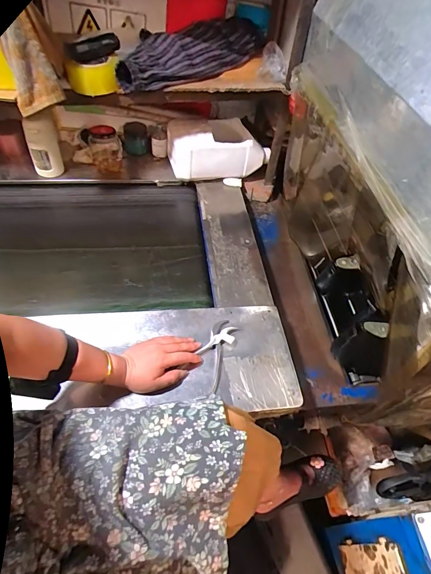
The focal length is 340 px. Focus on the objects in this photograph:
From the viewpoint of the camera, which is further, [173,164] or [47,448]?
[173,164]

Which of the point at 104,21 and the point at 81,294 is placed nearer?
the point at 81,294

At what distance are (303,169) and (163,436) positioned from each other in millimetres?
774

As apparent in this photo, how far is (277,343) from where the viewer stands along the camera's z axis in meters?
0.690

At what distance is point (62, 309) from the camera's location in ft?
2.400

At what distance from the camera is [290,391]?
63.3 cm

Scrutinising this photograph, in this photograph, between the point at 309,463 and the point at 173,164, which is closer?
the point at 309,463

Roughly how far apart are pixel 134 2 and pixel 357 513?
1.343 m

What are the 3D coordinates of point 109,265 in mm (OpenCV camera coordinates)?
(-249, -51, 810)

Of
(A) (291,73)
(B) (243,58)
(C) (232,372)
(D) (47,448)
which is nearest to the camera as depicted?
(D) (47,448)

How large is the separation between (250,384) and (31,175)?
0.827 m

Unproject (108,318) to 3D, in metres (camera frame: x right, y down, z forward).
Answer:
(-0.213, 0.064, 0.688)

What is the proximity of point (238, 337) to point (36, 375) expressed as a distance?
14.44 inches

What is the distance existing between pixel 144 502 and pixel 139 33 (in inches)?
36.36

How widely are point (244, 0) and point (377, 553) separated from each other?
4.455ft

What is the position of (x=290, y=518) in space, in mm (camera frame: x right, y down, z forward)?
(218, 676, 1006)

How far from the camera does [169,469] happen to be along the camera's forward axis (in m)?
0.442

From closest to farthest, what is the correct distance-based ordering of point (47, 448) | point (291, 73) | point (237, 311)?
point (47, 448)
point (237, 311)
point (291, 73)

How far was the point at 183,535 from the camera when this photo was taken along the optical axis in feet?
1.433

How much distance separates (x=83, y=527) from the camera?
429mm

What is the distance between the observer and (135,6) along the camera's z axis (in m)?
0.797

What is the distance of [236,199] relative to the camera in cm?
106.0

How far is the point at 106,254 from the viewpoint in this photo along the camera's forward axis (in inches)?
32.50
